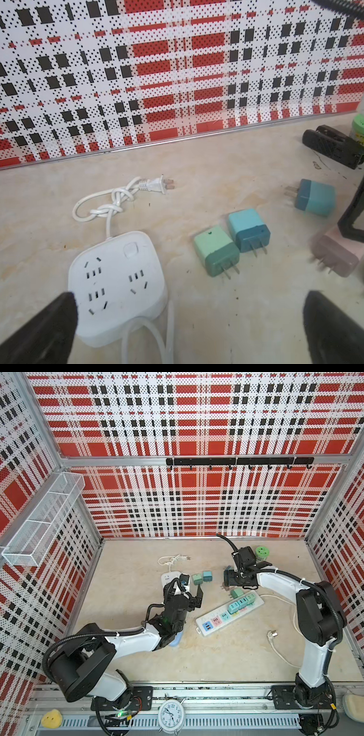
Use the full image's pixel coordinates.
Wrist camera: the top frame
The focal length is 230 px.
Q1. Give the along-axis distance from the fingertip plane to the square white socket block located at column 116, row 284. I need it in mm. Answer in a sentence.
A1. The forward offset of the square white socket block located at column 116, row 284 from the gripper's fingertips along the approach axis is 110 mm.

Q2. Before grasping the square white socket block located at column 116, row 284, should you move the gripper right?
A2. No

